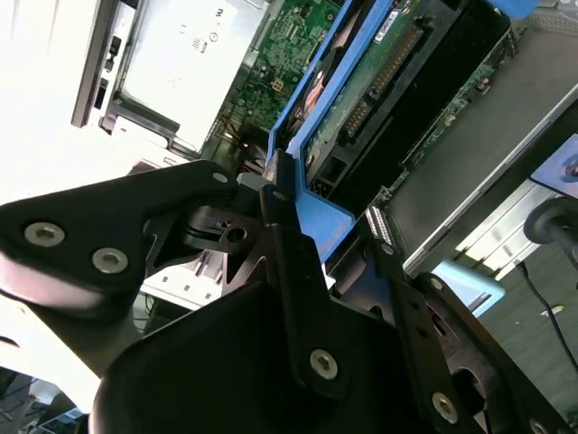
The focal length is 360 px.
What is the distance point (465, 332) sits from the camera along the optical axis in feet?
0.34

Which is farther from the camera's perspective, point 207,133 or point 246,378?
point 207,133

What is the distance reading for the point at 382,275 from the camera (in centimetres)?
11.2

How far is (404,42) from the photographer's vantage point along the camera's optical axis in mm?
118

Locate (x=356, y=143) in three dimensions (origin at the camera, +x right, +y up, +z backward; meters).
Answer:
(0.025, 0.026, -0.133)

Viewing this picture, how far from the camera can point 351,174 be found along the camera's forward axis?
13.8cm

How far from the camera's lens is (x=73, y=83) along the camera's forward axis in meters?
0.27

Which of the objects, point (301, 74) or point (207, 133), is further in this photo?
point (301, 74)

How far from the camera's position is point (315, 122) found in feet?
0.51

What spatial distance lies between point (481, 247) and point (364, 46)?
524 mm

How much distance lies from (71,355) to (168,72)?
261mm

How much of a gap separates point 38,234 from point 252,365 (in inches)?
1.87

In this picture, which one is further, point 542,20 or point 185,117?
point 542,20

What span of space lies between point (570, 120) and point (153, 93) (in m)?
0.33

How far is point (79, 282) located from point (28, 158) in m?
0.55

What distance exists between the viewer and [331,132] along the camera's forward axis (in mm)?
141

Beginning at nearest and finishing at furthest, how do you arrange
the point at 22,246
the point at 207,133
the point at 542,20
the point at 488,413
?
1. the point at 22,246
2. the point at 488,413
3. the point at 207,133
4. the point at 542,20

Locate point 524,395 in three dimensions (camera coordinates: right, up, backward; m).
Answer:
(0.059, -0.045, -0.088)

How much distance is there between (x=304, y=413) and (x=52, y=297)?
50 millimetres

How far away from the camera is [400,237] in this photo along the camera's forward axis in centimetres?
40.9

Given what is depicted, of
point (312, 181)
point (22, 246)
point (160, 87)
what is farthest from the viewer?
point (160, 87)

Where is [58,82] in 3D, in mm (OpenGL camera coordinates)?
(-179, 102, -276)

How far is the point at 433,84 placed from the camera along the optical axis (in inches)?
4.73
